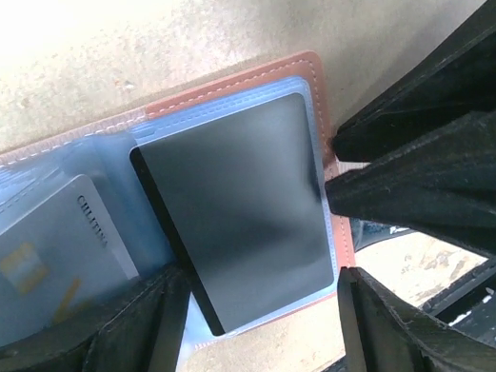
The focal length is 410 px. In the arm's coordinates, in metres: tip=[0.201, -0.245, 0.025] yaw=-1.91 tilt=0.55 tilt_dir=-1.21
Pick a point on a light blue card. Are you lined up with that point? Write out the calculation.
Light blue card: at (9, 279)
Spot straight below the gripper: (259, 266)
Error right in the image ≈ -0.072 m
Error up in the image ≈ 0.028 m (as if seen from straight overhead; perspective puts the point's pixel below the landing spot)
Image right, in the arm's axes = (cos(yaw), sin(yaw)) = (cos(-1.91), sin(-1.91)) = (-0.333, -0.943)
Image up, in the arm's axes = (-sin(yaw), cos(yaw)) = (0.943, -0.333)
Move = error right × image right + error up × image up = -0.072 × (-0.333, -0.943) + 0.028 × (0.943, -0.333) = (0.050, 0.059) m
New position = tip + move = (0.201, -0.245) + (0.050, 0.059) = (0.251, -0.186) m
Distance to move = √(0.050² + 0.059²) = 0.077 m
Lined up (within 0.02 m)? 0.077 ≥ 0.02, so no
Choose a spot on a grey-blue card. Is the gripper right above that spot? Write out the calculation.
Grey-blue card: at (246, 212)
Spot straight below the gripper: (259, 266)
Error right in the image ≈ -0.005 m
Error up in the image ≈ 0.024 m
Image right, in the arm's axes = (cos(yaw), sin(yaw)) = (cos(-1.91), sin(-1.91)) = (-0.333, -0.943)
Image up, in the arm's axes = (-sin(yaw), cos(yaw)) = (0.943, -0.333)
Move = error right × image right + error up × image up = -0.005 × (-0.333, -0.943) + 0.024 × (0.943, -0.333) = (0.024, -0.003) m
New position = tip + move = (0.201, -0.245) + (0.024, -0.003) = (0.225, -0.248) m
Distance to move = √(0.024² + (-0.003)²) = 0.024 m
Lined up (within 0.02 m)? 0.024 ≥ 0.02, so no
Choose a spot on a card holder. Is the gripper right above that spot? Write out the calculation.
Card holder: at (257, 74)
Spot straight below the gripper: (259, 266)
Error right in the image ≈ 0.004 m
Error up in the image ≈ 0.066 m
Image right, in the arm's axes = (cos(yaw), sin(yaw)) = (cos(-1.91), sin(-1.91)) = (-0.333, -0.943)
Image up, in the arm's axes = (-sin(yaw), cos(yaw)) = (0.943, -0.333)
Move = error right × image right + error up × image up = 0.004 × (-0.333, -0.943) + 0.066 × (0.943, -0.333) = (0.061, -0.026) m
New position = tip + move = (0.201, -0.245) + (0.061, -0.026) = (0.262, -0.271) m
Distance to move = √(0.061² + (-0.026)²) = 0.066 m
Lined up (within 0.02 m)? 0.066 ≥ 0.02, so no
